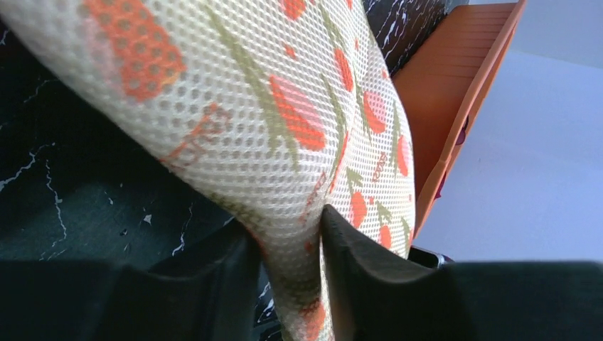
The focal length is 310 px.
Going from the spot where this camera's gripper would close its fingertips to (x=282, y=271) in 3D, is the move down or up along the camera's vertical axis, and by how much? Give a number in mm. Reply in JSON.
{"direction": "down", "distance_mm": 21}

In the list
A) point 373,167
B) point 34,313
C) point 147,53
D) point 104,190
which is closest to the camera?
point 34,313

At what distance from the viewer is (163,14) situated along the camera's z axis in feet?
0.260

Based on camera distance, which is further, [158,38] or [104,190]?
[104,190]

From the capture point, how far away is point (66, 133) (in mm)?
112

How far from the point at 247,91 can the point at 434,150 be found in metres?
0.312

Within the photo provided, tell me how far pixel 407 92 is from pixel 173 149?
341 millimetres

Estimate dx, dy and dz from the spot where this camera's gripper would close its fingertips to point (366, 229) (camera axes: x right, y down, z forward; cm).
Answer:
(4.5, 1.6, 3.5)

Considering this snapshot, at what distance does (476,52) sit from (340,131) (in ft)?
1.114

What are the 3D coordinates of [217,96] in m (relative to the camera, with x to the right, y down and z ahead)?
(-0.023, -0.023, 0.091)

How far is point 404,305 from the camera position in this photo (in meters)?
0.044

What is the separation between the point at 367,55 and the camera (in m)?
0.198

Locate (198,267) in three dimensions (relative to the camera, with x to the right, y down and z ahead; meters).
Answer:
(-0.023, 0.022, 0.073)

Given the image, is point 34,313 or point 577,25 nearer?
point 34,313

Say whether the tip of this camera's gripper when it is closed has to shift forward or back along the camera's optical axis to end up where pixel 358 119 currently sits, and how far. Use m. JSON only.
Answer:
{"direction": "forward", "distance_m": 0.032}

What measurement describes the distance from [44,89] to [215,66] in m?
0.062

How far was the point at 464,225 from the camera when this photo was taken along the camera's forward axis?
67.9cm

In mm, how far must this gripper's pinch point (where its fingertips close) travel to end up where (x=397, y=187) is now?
101

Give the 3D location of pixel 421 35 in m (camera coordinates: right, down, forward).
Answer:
(0.185, -0.203, 0.450)

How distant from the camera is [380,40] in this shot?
329 millimetres

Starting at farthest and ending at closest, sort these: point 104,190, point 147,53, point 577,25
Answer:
point 577,25, point 104,190, point 147,53

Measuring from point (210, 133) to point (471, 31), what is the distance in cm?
47.5

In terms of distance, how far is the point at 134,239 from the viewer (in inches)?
6.24

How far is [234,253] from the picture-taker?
3.41 inches

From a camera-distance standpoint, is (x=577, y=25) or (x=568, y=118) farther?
(x=568, y=118)

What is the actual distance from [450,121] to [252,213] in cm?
29.3

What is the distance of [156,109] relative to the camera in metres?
0.083
